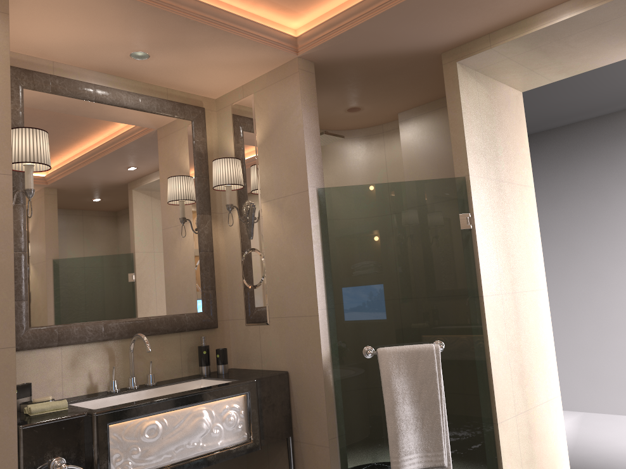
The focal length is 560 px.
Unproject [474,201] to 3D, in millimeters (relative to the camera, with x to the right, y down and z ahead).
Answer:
(842, -172, 2939)

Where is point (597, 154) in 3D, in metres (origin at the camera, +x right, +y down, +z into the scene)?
(2.58, -0.72, 5.09)

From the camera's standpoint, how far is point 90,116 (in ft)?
9.40

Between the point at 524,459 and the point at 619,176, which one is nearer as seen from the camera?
the point at 524,459

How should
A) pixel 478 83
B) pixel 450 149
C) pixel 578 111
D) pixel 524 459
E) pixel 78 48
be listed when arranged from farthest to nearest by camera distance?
1. pixel 578 111
2. pixel 450 149
3. pixel 478 83
4. pixel 524 459
5. pixel 78 48

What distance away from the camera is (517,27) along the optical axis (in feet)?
9.11

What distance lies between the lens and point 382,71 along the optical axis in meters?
3.26

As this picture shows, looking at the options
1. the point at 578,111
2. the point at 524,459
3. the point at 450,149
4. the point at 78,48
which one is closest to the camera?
the point at 78,48

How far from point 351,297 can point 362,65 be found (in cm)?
345

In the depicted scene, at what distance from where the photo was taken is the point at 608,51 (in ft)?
9.96

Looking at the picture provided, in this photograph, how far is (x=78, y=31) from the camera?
2.52 m

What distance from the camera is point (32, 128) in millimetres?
2342

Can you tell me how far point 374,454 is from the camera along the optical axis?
5.71 m

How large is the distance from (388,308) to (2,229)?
4669 millimetres

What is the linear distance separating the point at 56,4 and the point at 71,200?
904mm

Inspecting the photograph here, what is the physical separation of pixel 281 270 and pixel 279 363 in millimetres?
500

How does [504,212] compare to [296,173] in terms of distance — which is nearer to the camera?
[296,173]

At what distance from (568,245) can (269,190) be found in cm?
341

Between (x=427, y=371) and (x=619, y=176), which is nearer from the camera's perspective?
(x=427, y=371)

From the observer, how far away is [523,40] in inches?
111

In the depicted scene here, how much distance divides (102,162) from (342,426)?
11.0ft

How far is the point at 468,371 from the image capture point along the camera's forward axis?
590 centimetres

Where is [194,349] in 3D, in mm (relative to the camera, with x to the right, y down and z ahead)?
(-660, 644, 3138)
